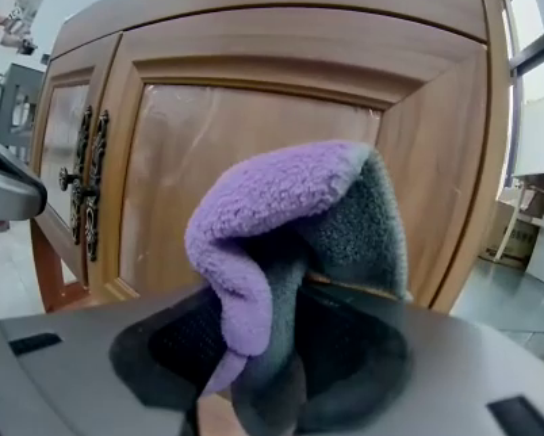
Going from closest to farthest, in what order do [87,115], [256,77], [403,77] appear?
[403,77]
[256,77]
[87,115]

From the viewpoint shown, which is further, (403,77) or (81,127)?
(81,127)

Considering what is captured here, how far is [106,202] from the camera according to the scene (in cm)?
14.8

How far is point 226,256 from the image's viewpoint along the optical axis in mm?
73

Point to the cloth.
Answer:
(278, 222)

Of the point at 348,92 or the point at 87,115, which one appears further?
the point at 87,115

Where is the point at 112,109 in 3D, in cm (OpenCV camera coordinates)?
(-13.3, -8.5, 12.6)

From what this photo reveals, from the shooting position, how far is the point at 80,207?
0.525 ft

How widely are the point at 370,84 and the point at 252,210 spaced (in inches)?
3.16

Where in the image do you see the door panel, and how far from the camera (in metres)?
[237, 141], 0.107 metres

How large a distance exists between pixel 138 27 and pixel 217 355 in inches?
9.30

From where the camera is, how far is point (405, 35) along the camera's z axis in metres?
0.06

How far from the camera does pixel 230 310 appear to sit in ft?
0.25

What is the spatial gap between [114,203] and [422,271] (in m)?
0.22

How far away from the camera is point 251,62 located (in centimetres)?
9.1

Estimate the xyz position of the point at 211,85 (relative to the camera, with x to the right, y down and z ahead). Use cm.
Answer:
(-3.7, -7.9, 10.5)

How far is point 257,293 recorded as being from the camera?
75 mm

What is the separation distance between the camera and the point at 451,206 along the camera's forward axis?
0.08 m

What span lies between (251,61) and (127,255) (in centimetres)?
18.0
